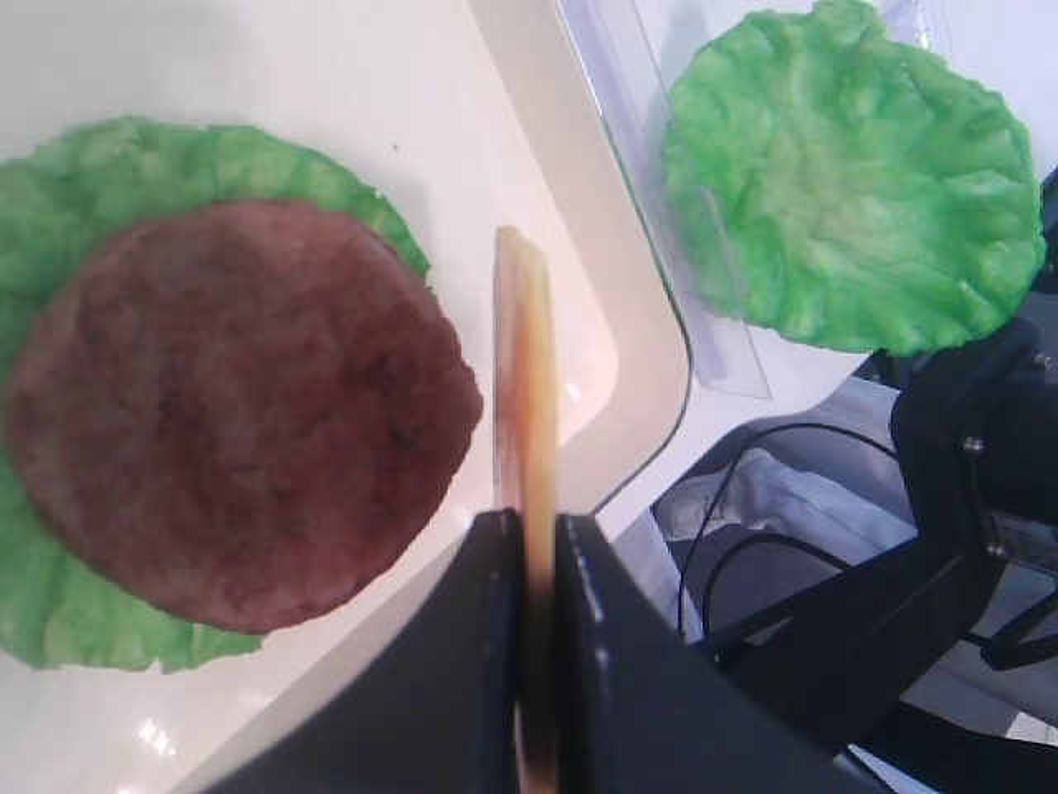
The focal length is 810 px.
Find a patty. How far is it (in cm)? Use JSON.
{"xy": [243, 401], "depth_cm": 16.0}
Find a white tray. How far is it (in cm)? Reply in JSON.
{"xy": [405, 90], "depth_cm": 20.8}
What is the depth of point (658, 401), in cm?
25.9
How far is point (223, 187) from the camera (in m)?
0.168
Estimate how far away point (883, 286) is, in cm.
25.4
